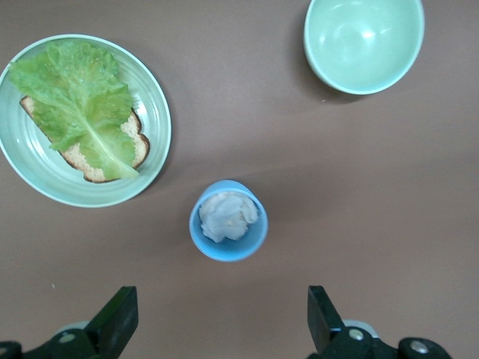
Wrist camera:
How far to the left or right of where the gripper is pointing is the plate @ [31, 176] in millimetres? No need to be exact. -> Left: 245 mm
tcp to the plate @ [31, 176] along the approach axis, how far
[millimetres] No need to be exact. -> About 188 mm
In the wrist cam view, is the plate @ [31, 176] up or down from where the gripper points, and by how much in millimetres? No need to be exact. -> Up: 53 mm
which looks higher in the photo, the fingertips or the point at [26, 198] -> The point at [26, 198]
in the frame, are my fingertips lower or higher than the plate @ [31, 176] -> Lower
